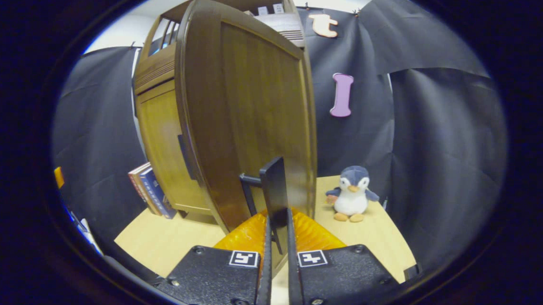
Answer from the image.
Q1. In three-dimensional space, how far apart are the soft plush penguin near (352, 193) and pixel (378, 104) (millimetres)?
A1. about 675 mm

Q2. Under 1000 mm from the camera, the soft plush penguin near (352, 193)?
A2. yes

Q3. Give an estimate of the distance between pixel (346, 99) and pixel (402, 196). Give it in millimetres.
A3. about 752 mm

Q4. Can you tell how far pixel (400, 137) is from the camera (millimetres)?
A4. about 633 mm

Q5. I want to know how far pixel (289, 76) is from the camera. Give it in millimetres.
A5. about 239 mm

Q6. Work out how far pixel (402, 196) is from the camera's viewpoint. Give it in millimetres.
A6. about 621 mm

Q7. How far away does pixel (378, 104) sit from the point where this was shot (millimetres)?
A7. about 715 mm

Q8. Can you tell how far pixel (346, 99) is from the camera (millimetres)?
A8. about 755 mm

